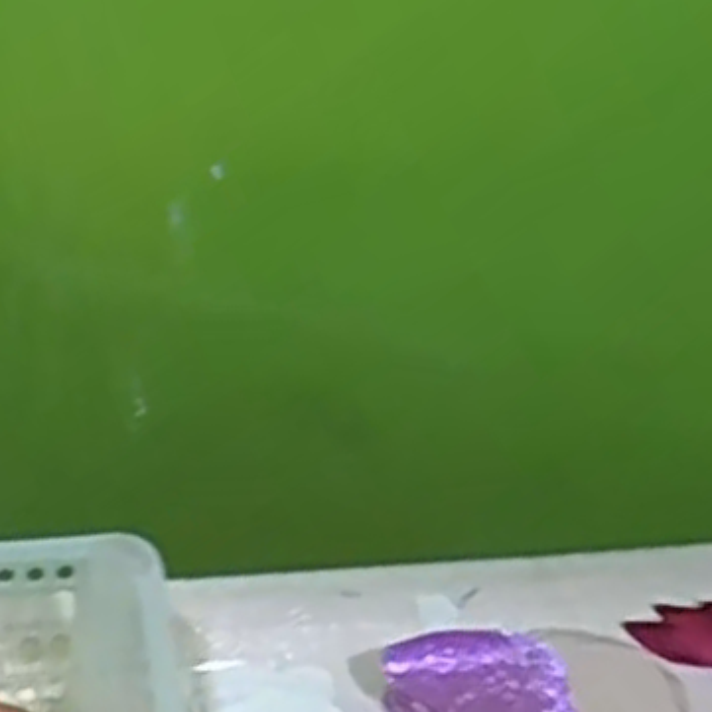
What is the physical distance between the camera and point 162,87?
1099 millimetres

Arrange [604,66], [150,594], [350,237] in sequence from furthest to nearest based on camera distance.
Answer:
[350,237] → [604,66] → [150,594]

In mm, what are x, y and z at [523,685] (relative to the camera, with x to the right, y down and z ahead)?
(89, 177, 742)

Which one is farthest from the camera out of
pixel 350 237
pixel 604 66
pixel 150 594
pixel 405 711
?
pixel 350 237

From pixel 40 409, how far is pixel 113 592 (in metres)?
0.738

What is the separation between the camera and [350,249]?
4.020 ft

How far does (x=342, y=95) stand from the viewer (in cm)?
108.3

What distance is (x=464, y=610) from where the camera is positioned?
82.6 centimetres

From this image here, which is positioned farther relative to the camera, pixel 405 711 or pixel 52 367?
pixel 52 367

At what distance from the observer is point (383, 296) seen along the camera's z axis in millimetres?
1270

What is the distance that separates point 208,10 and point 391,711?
0.563 meters

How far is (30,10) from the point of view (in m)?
1.070

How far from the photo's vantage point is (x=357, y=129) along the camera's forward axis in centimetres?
111.2

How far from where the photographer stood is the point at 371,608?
82.8 cm

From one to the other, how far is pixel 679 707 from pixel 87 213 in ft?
2.229

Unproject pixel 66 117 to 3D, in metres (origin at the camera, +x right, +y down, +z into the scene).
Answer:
(-0.255, -0.210, 1.133)

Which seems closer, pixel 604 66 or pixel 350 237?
pixel 604 66

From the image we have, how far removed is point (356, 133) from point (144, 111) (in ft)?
0.601

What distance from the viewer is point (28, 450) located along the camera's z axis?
1.388 m

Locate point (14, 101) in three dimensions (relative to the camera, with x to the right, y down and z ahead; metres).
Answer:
(-0.302, -0.225, 1.132)

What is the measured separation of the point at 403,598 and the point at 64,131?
54.7 cm

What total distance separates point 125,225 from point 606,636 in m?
0.590

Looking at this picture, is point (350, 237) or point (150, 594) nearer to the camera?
point (150, 594)
